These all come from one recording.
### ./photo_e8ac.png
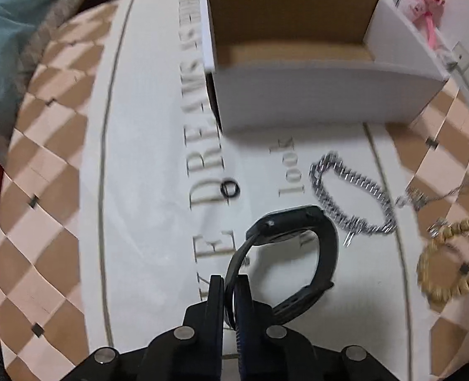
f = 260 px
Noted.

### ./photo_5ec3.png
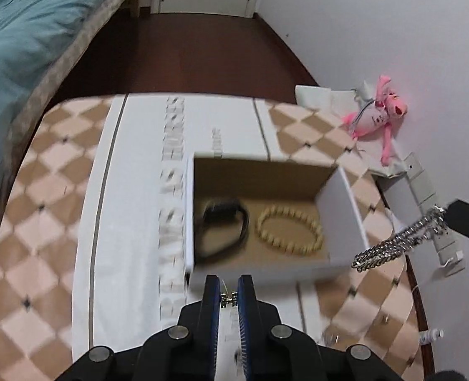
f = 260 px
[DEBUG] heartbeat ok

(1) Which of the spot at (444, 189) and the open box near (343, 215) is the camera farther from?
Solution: the spot at (444, 189)
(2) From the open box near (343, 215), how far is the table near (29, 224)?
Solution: around 38.2 centimetres
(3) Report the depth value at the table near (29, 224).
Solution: around 23.9 centimetres
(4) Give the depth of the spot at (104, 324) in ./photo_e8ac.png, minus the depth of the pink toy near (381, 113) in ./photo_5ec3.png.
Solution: -63.5 centimetres
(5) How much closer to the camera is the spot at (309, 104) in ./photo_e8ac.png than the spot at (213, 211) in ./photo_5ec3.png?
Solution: 9.8 centimetres
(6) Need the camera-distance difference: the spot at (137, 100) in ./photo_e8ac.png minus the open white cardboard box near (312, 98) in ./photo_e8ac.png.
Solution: around 5.2 centimetres
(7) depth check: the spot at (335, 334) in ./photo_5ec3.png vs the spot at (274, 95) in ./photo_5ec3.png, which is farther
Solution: the spot at (274, 95) in ./photo_5ec3.png
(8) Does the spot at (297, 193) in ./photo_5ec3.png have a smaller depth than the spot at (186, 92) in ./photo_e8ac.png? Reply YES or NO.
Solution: NO
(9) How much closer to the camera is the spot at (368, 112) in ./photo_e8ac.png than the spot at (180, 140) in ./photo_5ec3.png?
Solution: 17.7 centimetres
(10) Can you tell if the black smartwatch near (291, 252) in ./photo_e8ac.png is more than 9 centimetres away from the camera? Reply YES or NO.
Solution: YES
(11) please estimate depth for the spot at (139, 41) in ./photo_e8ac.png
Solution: around 24.9 centimetres
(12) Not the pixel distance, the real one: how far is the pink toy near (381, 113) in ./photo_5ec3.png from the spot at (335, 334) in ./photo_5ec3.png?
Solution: around 81.7 centimetres
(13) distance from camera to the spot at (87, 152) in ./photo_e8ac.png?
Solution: around 20.1 centimetres
